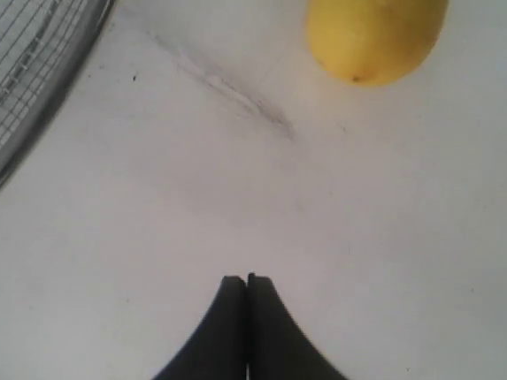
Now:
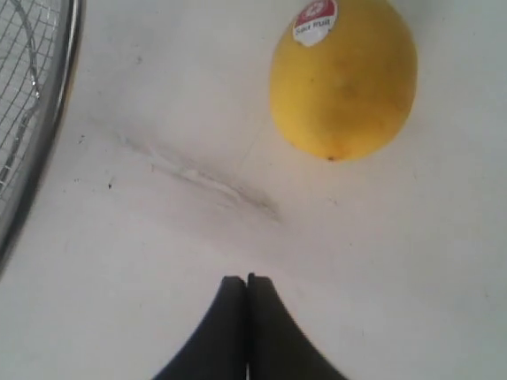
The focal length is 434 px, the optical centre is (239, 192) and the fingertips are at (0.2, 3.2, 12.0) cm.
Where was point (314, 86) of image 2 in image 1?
[358, 3]
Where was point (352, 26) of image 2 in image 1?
out of view
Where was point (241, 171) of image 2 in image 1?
[262, 85]
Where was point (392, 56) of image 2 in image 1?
out of view
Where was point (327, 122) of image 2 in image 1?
[363, 40]
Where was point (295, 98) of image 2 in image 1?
[336, 14]
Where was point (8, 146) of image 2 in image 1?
[40, 18]
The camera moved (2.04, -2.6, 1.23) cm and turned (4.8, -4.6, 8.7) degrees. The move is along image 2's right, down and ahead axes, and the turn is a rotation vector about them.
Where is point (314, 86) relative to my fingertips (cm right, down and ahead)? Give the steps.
In image 1: (358, 3)
Lens distortion: small
Corrected for the turn = (358, 3) rotated by (-4.8, 4.6, -8.7) degrees = (364, 23)
Parallax in y = 23 - 86 = -63 px
Pixels from centre = 23 - 192 = -169 px
Depth = (focal length * move down - pixels from centre * move ahead) / parallax = (434 * (-2.6) - (-169) * 1.23) / (-63) = (-1128.4 - (-207.87)) / (-63) = -920.53 / (-63) = 14.6 cm
Right of the camera = (x - centre x) * depth / focal length = (314 - 239) * 14.6 / 434 = 2.5 cm
Down from the camera = (y - centre y) * depth / focal length = (86 - 192) * 14.6 / 434 = -3.6 cm
From the fingertips = (right, down, depth) - fingertips = (2.5, -3.6, 14.6) - (0.2, 3.2, 12.0) = (2.3, -6.8, 2.6) cm
If I closed now, would that point be between the fingertips? no
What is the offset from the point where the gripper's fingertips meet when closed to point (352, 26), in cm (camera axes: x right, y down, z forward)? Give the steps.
In image 1: out of view, so can't triangulate
Depth by eye ~ 14.6 cm
Right of the camera = (x - centre x) * depth / focal length = (352 - 239) * 14.6 / 434 = 3.8 cm
Down from the camera = (y - centre y) * depth / focal length = (26 - 192) * 14.6 / 434 = -5.6 cm
From the fingertips = (right, down, depth) - fingertips = (3.8, -5.6, 14.6) - (0.2, 3.2, 12.0) = (3.6, -8.8, 2.6) cm
If I closed now, would that point be between the fingertips? no
